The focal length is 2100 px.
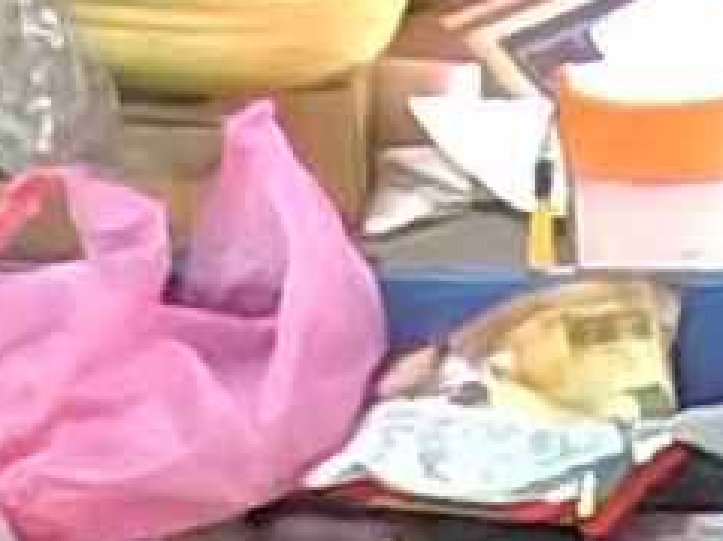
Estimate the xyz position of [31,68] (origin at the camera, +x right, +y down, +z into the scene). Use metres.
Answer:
(-0.139, -0.086, 0.883)

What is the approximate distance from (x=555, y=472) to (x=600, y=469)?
0.01 meters

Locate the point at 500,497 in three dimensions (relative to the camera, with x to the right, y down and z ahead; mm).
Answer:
(39, 64, 600)

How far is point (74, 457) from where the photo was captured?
585 millimetres

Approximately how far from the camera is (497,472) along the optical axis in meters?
0.61

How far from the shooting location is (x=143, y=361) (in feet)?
2.02

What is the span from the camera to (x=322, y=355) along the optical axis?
641 millimetres

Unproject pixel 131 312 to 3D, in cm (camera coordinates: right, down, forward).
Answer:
(-7.0, 1.3, 63.7)

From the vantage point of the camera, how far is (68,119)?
863 millimetres

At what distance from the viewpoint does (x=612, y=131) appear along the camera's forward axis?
0.64 meters

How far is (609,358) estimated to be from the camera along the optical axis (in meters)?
0.67

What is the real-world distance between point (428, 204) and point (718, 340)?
14.62 inches

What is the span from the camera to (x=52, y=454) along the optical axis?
0.59m

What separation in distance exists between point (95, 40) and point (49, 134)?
11.4cm

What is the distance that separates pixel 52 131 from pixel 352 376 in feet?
0.83

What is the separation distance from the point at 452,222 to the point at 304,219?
0.39 metres

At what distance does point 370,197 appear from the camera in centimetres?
103.3

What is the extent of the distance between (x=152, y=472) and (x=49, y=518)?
0.03 meters
